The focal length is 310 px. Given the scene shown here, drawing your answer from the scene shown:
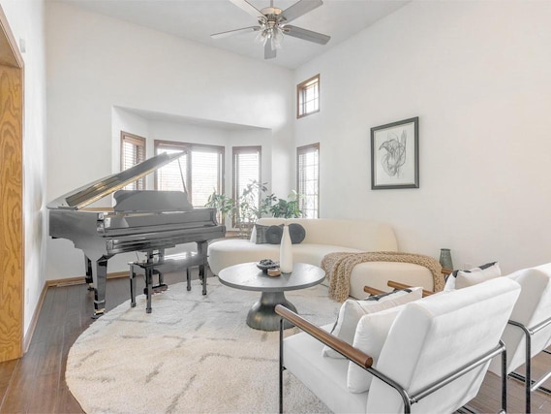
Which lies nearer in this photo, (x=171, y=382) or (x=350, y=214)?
(x=171, y=382)

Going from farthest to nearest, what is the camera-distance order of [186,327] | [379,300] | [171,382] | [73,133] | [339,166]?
[339,166], [73,133], [186,327], [171,382], [379,300]

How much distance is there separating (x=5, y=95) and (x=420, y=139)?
4.32 meters

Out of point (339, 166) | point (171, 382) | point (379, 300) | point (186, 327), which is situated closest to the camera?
point (379, 300)

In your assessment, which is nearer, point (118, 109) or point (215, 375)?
point (215, 375)

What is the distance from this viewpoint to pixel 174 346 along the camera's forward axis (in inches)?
101

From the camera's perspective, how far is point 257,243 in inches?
193

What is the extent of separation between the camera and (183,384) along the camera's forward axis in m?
2.04

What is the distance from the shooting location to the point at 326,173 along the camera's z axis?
18.8 ft

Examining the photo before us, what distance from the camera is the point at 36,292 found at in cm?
340

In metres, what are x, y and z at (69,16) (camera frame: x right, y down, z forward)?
(-2.83, -2.61, 4.45)

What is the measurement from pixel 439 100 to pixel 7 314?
4820mm

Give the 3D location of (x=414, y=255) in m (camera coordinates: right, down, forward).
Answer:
(1.70, 0.59, 3.76)

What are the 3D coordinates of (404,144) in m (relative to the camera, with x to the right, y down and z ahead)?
(1.80, -0.87, 4.33)

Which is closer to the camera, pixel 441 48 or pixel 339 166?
pixel 441 48

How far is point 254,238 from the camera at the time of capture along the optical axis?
502 centimetres

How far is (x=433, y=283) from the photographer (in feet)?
11.1

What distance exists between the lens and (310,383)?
4.79 feet

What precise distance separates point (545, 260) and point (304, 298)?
8.11 feet

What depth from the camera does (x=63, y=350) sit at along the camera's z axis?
2.56 metres

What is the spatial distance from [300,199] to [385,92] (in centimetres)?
261

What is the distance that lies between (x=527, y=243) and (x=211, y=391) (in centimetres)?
323

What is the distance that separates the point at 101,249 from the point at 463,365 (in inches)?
121
